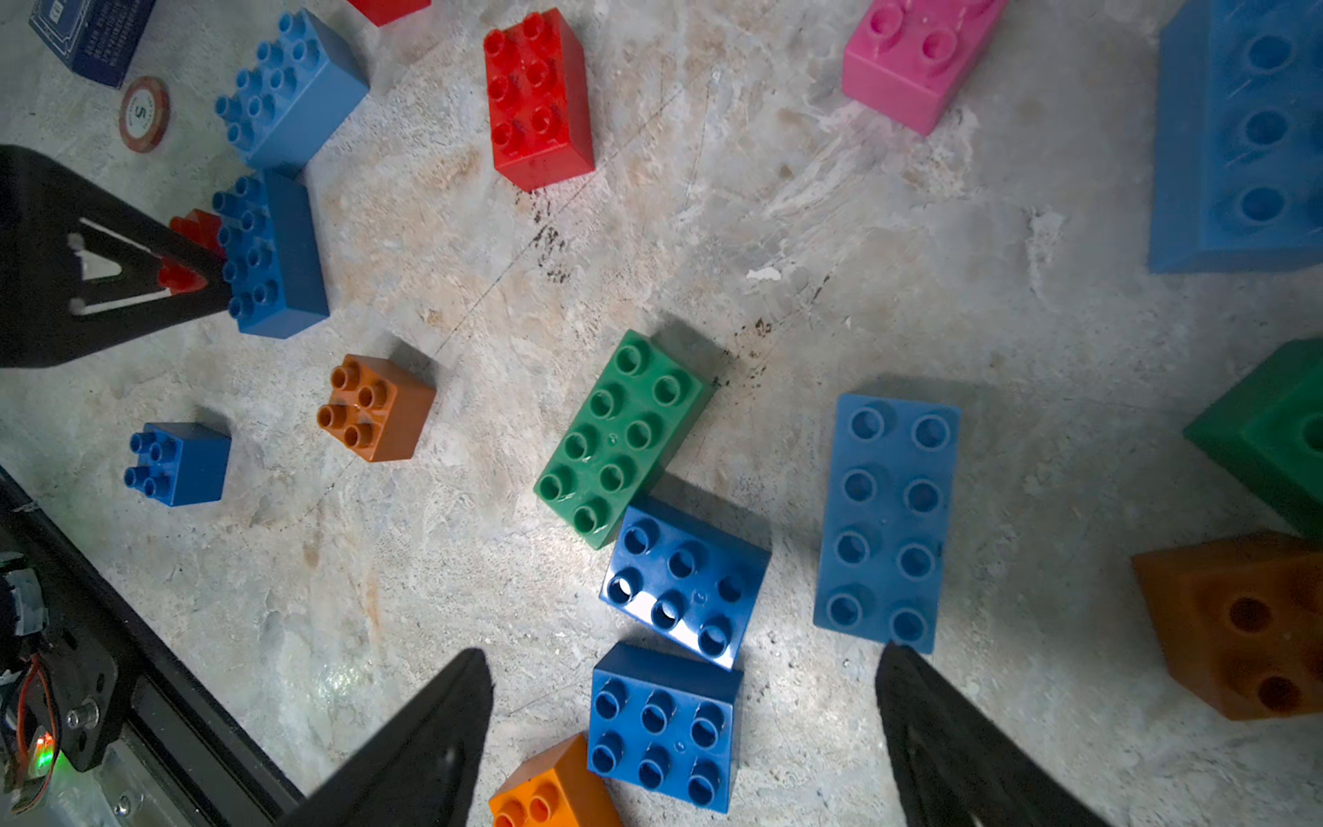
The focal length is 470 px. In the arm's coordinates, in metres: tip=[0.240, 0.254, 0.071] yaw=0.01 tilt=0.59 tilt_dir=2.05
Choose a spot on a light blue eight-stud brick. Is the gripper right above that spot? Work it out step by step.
Light blue eight-stud brick: pixel (887, 515)
Spot straight below the gripper: (719, 596)
Gap right in the image ≈ 0.047 m
Gap up in the image ≈ 0.025 m
Image right, in the arm's axes = (cos(yaw), sin(yaw)) = (cos(0.01), sin(0.01)) = (1.000, 0.010)
Image up, in the arm's axes = (-sin(yaw), cos(yaw)) = (-0.010, 1.000)
Move = gap right × image right + gap up × image up = 0.047 × (1.000, 0.010) + 0.025 × (-0.010, 1.000) = (0.047, 0.025) m
New position = tip + move = (0.240, 0.254) + (0.047, 0.025) = (0.287, 0.279) m
Length of the move = √(0.047² + 0.025²) = 0.053 m
Lined up (within 0.02 m)? 0.053 ≥ 0.02, so no
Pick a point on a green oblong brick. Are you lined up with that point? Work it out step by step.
Green oblong brick: pixel (622, 435)
Spot straight below the gripper: (719, 596)
Gap right in the image ≈ -0.033 m
Gap up in the image ≈ 0.045 m
Image right, in the arm's axes = (cos(yaw), sin(yaw)) = (cos(0.01), sin(0.01)) = (1.000, 0.010)
Image up, in the arm's axes = (-sin(yaw), cos(yaw)) = (-0.010, 1.000)
Move = gap right × image right + gap up × image up = -0.033 × (1.000, 0.010) + 0.045 × (-0.010, 1.000) = (-0.033, 0.045) m
New position = tip + move = (0.240, 0.254) + (-0.033, 0.045) = (0.207, 0.299) m
Length of the move = √((-0.033)² + 0.045²) = 0.056 m
Lined up (within 0.02 m)? 0.056 ≥ 0.02, so no
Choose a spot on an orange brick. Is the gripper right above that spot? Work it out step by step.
Orange brick: pixel (551, 786)
Spot straight below the gripper: (719, 596)
Gap right in the image ≈ -0.059 m
Gap up in the image ≈ -0.066 m
Image right, in the arm's axes = (cos(yaw), sin(yaw)) = (cos(0.01), sin(0.01)) = (1.000, 0.010)
Image up, in the arm's axes = (-sin(yaw), cos(yaw)) = (-0.010, 1.000)
Move = gap right × image right + gap up × image up = -0.059 × (1.000, 0.010) + (-0.066) × (-0.010, 1.000) = (-0.058, -0.067) m
New position = tip + move = (0.240, 0.254) + (-0.058, -0.067) = (0.182, 0.187) m
Length of the move = √((-0.058)² + (-0.067)²) = 0.089 m
Lined up (within 0.02 m)? 0.089 ≥ 0.02, so no
